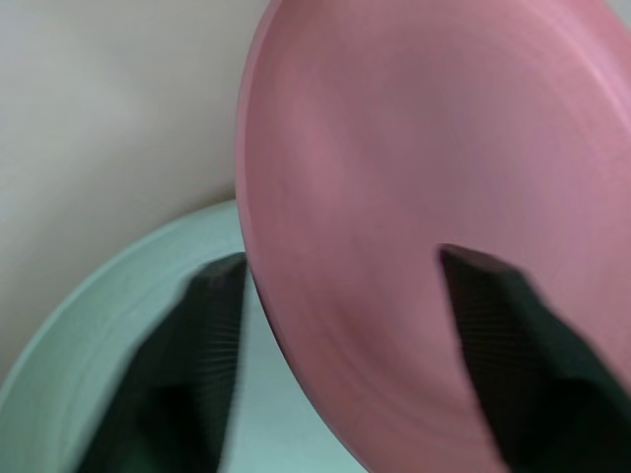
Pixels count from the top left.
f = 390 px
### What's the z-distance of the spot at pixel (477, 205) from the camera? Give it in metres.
0.145 m or so.

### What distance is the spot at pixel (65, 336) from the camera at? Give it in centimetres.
About 12.7 cm.

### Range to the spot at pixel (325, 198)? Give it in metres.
Estimated at 0.121 m.

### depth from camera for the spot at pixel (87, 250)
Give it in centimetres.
The camera is 13.0 cm from the spot at pixel (87, 250).

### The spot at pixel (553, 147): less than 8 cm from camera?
No

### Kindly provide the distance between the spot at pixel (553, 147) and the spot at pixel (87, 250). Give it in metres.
Roughly 0.187 m.

